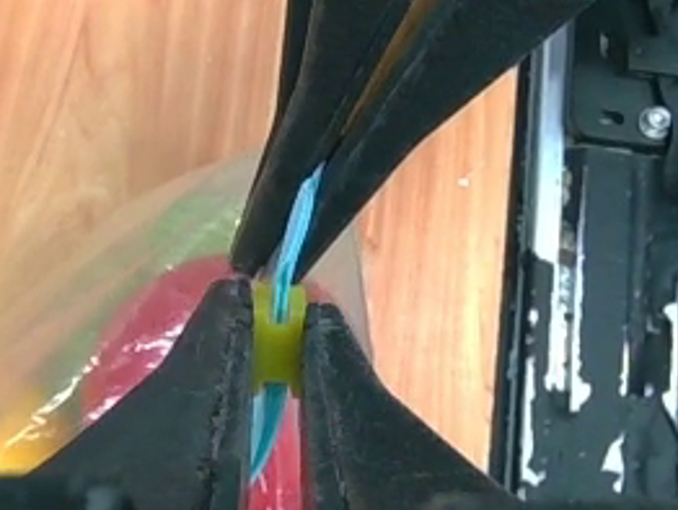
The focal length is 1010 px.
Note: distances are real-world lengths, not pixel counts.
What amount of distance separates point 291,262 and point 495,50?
1.67 inches

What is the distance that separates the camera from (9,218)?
398 millimetres

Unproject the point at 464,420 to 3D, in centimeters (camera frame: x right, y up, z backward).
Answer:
(4.8, -6.3, -39.9)

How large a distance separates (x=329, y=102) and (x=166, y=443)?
0.065m

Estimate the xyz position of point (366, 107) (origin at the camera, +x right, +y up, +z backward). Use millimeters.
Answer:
(4, 21, -143)

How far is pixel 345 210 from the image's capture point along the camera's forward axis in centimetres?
15.3

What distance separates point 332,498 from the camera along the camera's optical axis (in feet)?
0.259

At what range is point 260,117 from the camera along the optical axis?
16.55 inches

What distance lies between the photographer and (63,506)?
35 mm

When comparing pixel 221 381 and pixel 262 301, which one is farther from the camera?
pixel 262 301

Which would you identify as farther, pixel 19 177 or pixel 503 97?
pixel 503 97

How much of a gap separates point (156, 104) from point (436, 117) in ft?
0.961

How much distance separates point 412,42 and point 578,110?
310 mm

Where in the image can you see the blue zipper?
(262, 438)

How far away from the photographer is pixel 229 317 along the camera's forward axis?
130 mm

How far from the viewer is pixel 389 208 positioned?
0.417m

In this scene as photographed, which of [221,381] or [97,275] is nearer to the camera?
[221,381]

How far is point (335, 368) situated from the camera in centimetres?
11.2
